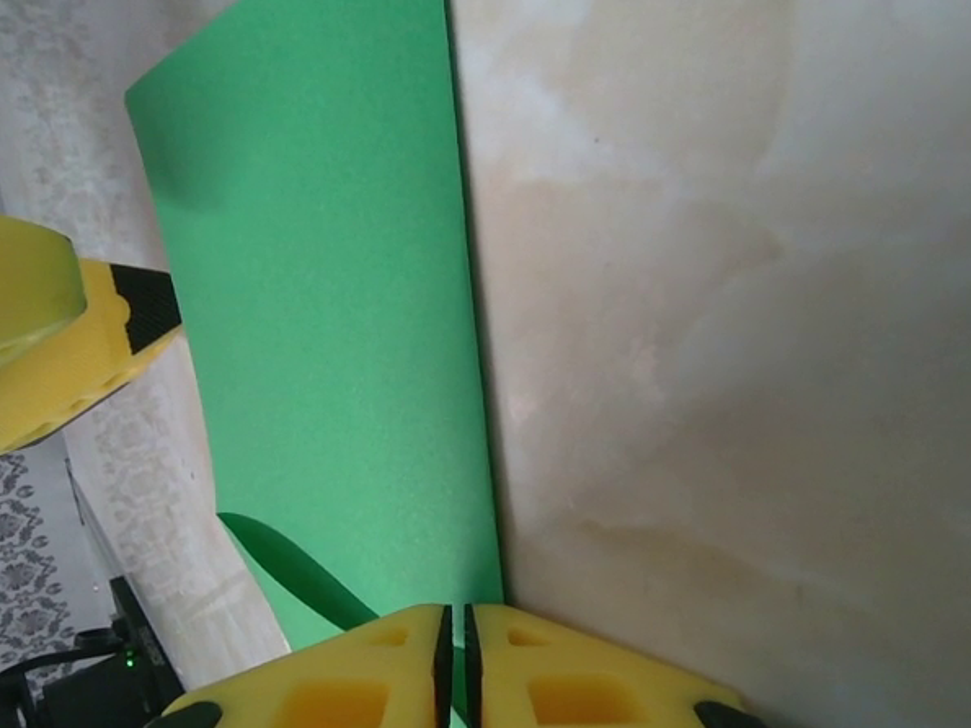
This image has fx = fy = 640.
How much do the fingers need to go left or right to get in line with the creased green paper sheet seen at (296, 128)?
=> Left 0.025 m
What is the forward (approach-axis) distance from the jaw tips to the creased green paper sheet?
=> ~0.039 m
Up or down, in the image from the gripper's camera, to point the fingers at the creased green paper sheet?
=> Up
